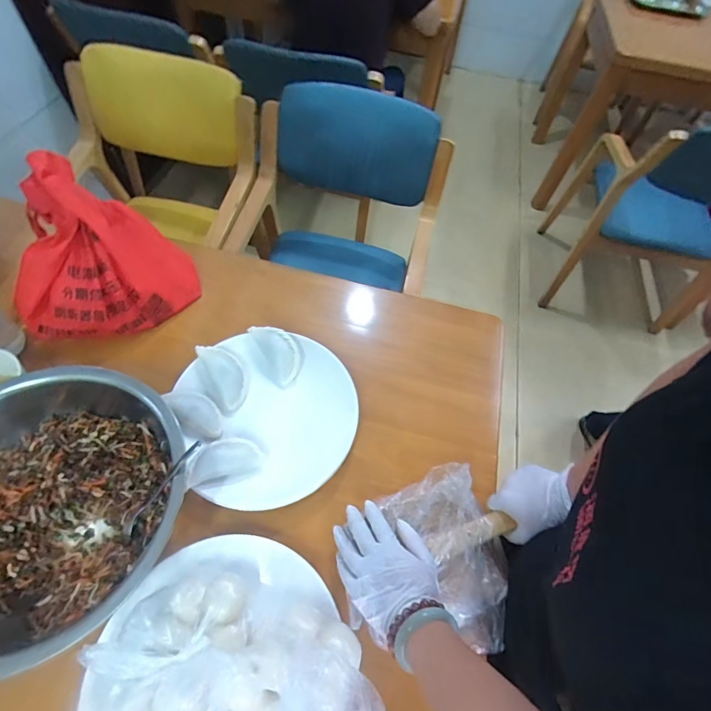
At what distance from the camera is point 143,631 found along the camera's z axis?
43.2 cm

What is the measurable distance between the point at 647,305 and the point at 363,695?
6.485 feet

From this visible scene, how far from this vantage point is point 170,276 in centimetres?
70.3

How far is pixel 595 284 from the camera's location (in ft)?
5.612

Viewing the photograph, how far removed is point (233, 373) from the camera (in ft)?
2.105

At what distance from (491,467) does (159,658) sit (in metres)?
0.499

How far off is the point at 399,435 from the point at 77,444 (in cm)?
46.9

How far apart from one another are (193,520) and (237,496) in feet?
0.236

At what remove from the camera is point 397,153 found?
1115 mm

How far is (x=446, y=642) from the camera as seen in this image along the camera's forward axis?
372mm

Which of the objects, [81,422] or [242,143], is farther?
[242,143]

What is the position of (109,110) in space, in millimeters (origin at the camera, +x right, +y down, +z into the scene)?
(-741, -736, 1160)

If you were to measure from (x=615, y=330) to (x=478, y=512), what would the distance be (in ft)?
5.595

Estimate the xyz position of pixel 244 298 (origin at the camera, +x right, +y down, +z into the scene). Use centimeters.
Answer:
(-21.8, -11.2, 75.6)

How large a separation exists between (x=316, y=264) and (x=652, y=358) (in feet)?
5.329

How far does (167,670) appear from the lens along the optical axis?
0.415 metres

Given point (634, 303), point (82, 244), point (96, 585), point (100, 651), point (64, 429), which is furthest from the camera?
point (634, 303)

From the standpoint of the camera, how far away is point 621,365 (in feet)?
5.898

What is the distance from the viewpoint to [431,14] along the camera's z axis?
5.610 ft

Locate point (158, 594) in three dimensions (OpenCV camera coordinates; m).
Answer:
(-0.235, 0.285, 0.459)

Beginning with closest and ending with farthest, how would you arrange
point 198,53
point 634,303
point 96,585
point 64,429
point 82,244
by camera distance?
1. point 96,585
2. point 64,429
3. point 82,244
4. point 198,53
5. point 634,303

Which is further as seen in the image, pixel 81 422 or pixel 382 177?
pixel 382 177
